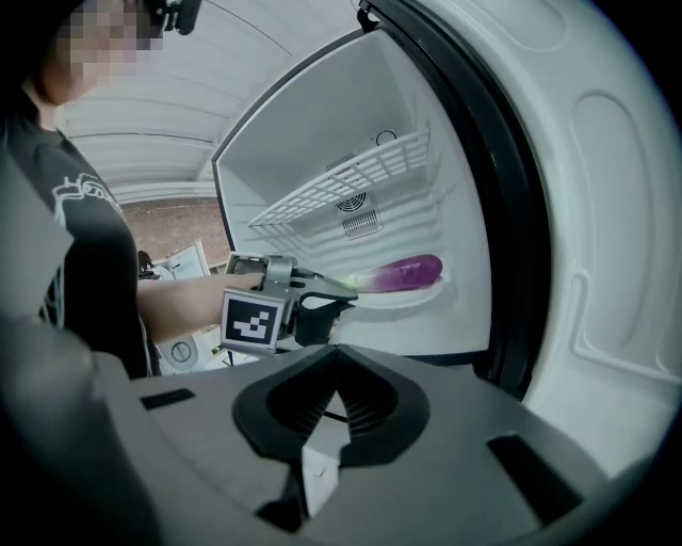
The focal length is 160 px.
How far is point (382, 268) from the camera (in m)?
0.249
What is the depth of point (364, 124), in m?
0.273
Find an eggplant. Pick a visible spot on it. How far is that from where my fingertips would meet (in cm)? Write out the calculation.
Where the fingertips would meet: at (330, 345), depth ≈ 10.7 cm
Eggplant: at (403, 270), depth ≈ 23.2 cm
Ahead = object depth − fingertip depth = 23.2 − 10.7 = 12.5 cm
Right of the fingertips ≈ 10.1 cm
Down from the fingertips ≈ -5.2 cm
Straight-line distance = √(ahead² + right² + down²) = √(12.5² + 10.1² + (-5.2)²) = 16.9 cm
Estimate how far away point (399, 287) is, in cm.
23.7
